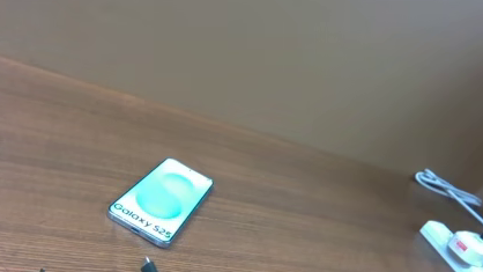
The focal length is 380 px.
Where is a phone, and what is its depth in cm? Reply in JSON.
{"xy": [154, 208], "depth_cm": 38.6}
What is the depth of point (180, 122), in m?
0.60
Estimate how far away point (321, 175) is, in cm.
67.5
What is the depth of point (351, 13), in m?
0.62
